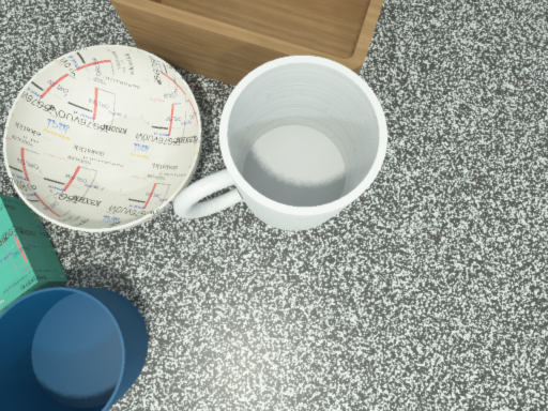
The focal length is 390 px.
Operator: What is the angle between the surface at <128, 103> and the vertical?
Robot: 60°.
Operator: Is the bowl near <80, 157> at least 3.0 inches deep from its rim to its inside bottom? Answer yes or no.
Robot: No.
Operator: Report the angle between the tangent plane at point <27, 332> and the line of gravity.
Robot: 3°.
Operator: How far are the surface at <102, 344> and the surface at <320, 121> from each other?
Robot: 8.7 inches.
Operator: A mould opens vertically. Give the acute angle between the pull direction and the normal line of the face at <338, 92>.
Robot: 89°.
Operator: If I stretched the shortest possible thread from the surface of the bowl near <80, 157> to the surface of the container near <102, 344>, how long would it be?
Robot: 1.4 inches.
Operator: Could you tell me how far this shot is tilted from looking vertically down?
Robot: 10°.
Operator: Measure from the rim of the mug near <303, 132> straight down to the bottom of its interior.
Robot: 3.4 inches.
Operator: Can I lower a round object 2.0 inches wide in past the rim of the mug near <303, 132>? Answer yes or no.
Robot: Yes.
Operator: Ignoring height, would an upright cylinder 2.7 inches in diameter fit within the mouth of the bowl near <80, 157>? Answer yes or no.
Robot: Yes.
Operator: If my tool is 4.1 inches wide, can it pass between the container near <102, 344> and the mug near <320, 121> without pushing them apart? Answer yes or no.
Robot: No.
